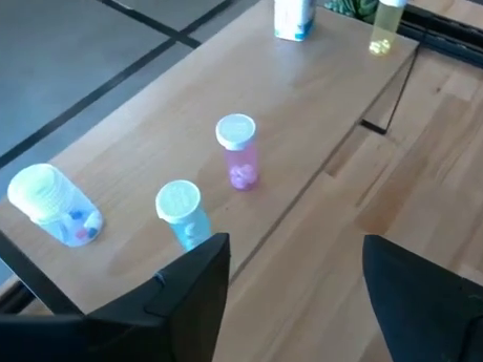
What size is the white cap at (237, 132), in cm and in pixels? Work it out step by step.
Physical size ≈ 2.5 cm
Edges: (216, 132), (254, 132)
Apparent size = 254 - 216 = 38 px
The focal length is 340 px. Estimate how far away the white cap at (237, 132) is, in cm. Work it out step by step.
Depth = focal length * physical size / apparent size = 340 * 2.5 / 38 = 22.4 cm
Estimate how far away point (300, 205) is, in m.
0.436
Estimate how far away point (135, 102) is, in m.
0.330
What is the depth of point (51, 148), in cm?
155.3
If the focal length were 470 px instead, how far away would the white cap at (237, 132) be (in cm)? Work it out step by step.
Depth = focal length * physical size / apparent size = 470 * 2.5 / 38 = 30.9 cm
